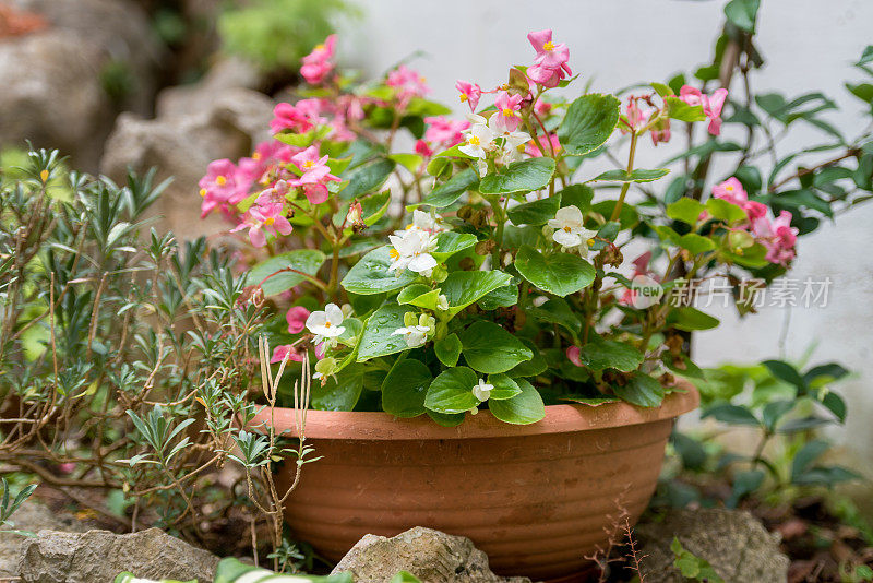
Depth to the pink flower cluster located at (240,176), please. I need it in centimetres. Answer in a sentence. The pink flower cluster located at (240,176) has a depth from the camera of 84.6 centimetres.
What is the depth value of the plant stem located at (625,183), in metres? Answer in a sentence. From where the picture was taken, the plant stem located at (625,183) is about 0.783 metres away.
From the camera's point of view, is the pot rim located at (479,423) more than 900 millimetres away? Nope.
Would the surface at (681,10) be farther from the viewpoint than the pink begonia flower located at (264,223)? Yep.
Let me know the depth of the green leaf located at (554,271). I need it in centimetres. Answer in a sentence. In camera coordinates, the green leaf located at (554,271) has a depth of 73.0 centimetres.
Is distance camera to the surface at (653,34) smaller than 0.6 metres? Nope.
